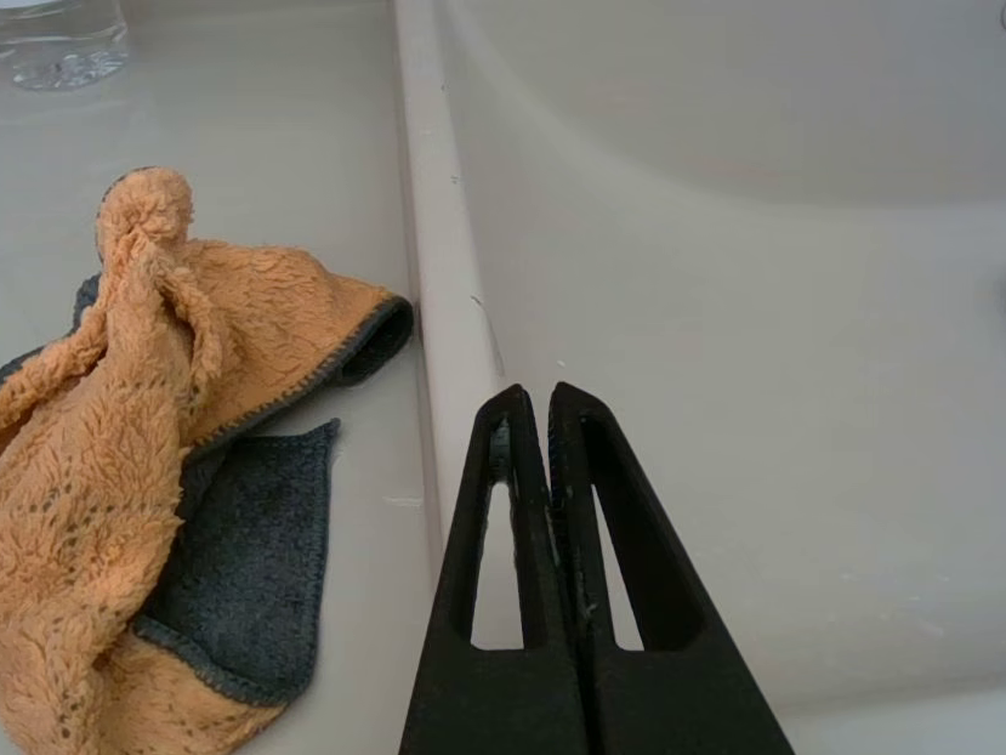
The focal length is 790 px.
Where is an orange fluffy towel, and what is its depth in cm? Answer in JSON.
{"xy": [223, 325], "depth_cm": 21.8}
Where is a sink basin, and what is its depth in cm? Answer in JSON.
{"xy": [746, 192], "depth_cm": 41.5}
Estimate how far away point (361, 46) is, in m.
0.472
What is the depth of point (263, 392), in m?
0.231
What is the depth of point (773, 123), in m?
0.410
